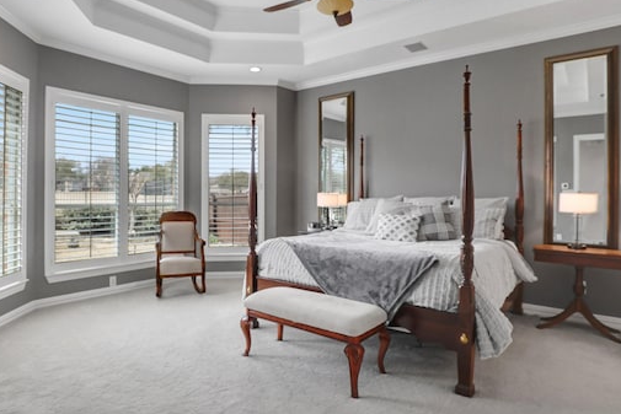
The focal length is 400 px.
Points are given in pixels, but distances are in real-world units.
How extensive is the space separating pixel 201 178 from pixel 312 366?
3402mm

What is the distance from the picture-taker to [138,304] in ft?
14.0

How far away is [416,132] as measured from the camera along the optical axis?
4943 millimetres

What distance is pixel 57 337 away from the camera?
326 centimetres

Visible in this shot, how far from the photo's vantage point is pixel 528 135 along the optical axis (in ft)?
14.0

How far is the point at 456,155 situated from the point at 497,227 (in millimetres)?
1046

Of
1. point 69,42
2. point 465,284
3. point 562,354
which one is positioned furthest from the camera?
point 69,42

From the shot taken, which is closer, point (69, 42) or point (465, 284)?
point (465, 284)

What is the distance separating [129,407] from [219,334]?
3.93ft

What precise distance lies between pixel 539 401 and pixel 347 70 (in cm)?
416

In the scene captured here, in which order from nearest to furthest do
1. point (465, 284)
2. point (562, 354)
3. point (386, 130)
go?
point (465, 284), point (562, 354), point (386, 130)

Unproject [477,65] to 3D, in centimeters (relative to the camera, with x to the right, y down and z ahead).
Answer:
(183, -157, 451)

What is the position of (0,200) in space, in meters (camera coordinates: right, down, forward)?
(-2.83, -0.05, 3.42)

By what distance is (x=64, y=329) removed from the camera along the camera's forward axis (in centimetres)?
344

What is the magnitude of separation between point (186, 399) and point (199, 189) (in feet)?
11.6

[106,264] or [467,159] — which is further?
[106,264]

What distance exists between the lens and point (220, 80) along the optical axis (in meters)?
5.49

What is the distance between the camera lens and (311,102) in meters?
5.86

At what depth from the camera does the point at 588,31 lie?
3959 mm

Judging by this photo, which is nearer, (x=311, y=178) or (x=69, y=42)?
(x=69, y=42)

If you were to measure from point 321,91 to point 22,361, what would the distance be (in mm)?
4667

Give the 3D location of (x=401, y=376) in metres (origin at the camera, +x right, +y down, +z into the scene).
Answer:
(0.59, 1.12, 2.77)

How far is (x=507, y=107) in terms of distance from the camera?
172 inches
